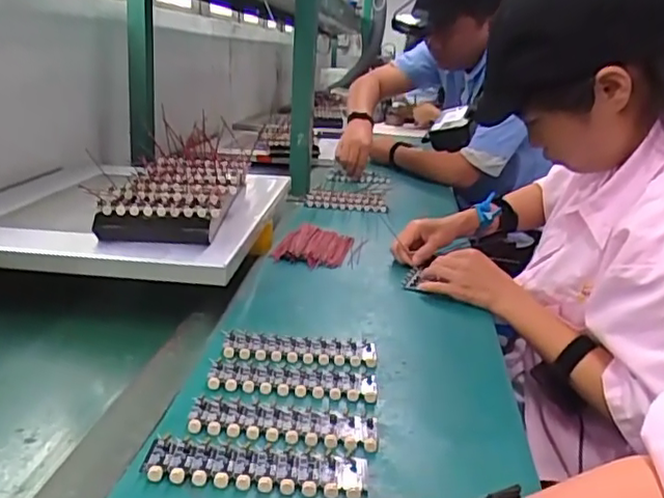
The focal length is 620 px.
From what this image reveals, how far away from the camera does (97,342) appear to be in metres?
0.661

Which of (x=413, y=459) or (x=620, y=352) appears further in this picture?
(x=620, y=352)

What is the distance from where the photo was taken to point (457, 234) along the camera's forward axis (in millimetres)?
911

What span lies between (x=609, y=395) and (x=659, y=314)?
0.112 m

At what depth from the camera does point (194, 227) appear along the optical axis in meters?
0.737

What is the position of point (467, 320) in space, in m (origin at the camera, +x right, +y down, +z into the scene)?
(0.162, 0.085, 0.746)

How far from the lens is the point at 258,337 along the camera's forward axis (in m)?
0.644

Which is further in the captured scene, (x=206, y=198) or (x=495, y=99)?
(x=206, y=198)

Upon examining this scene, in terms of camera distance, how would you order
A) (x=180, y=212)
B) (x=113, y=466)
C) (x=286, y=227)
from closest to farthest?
1. (x=113, y=466)
2. (x=180, y=212)
3. (x=286, y=227)

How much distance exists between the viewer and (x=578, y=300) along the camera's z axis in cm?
73.3

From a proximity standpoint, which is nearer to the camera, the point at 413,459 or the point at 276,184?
the point at 413,459

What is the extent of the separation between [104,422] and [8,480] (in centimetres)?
7.5

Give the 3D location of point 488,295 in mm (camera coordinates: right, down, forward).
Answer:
(191, 57, 763)

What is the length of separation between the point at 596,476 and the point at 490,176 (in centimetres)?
129.0

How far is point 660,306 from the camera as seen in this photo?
1.982ft

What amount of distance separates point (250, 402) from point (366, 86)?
1306mm

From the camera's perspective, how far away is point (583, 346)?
0.710 m

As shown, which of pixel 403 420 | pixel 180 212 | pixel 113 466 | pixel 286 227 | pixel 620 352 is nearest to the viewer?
pixel 113 466

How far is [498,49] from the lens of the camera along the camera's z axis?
63.7 cm

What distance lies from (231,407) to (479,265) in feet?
1.277

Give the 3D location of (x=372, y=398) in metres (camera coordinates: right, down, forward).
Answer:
(0.037, 0.137, 0.564)

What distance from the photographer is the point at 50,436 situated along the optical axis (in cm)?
49.7

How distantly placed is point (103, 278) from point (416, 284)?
1.293ft
